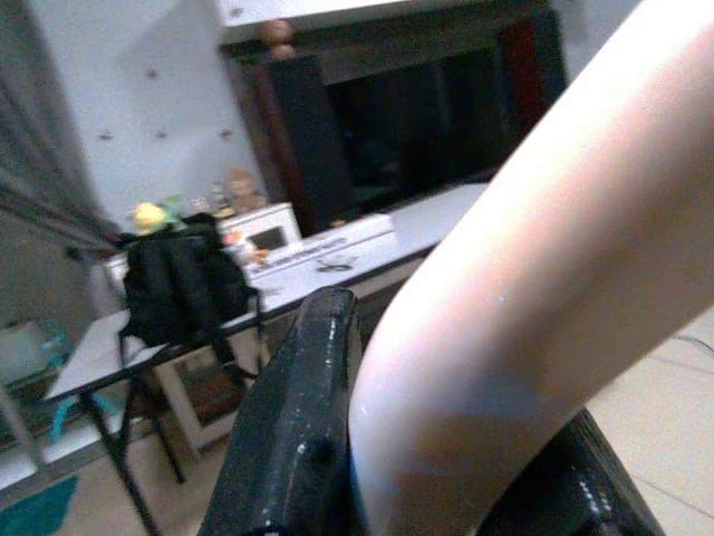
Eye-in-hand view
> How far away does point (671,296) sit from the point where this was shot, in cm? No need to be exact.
6 centimetres
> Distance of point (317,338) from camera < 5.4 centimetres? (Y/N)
N
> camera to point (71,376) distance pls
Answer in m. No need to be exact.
1.00 metres
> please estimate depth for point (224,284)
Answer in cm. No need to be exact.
100 centimetres
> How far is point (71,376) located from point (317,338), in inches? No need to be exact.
45 inches
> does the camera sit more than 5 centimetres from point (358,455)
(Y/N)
Y
